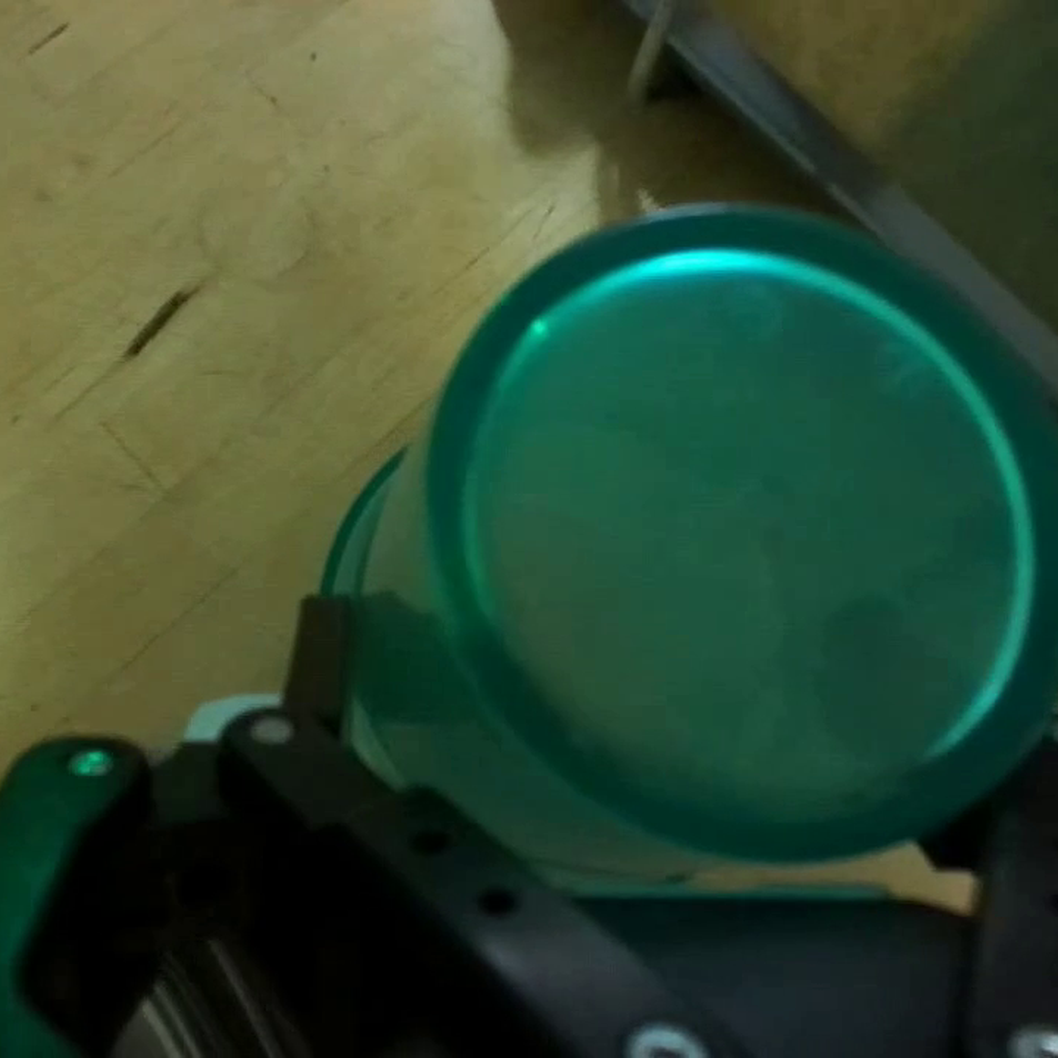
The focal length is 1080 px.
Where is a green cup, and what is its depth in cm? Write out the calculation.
Location: (707, 563)
Endpoints: (449, 379), (1006, 772)
Size in pixels = √((1006 - 449)² + (772 - 379)²) = 682 px
Physical size ≈ 6.3 cm
Distance = focal length × physical size / size in pixels = 1080 × 6.3 / 682 = 10.0 cm
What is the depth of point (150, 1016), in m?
0.197
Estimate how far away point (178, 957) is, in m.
0.210
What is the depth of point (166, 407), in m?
0.249
